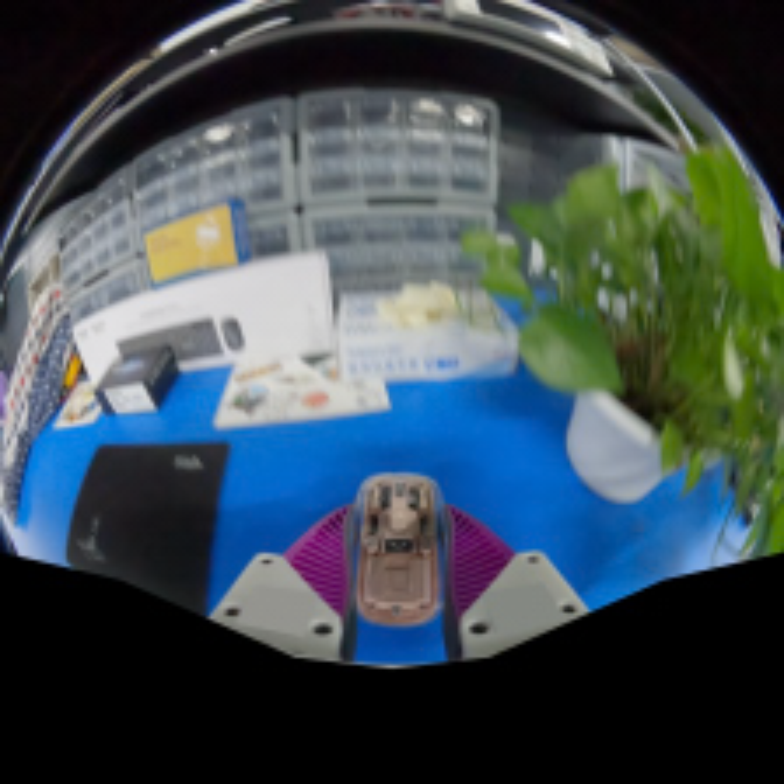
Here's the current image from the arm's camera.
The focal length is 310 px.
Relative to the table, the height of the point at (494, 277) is 7 inches.
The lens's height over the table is 9 inches.
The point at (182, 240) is 8 inches above the table.
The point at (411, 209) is 7 inches above the table.
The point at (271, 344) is 1 inch above the table.
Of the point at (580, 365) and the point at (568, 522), the point at (568, 522) is lower.
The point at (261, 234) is 7 inches above the table.
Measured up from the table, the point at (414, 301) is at 4 inches.
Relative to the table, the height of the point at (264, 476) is 0 inches.
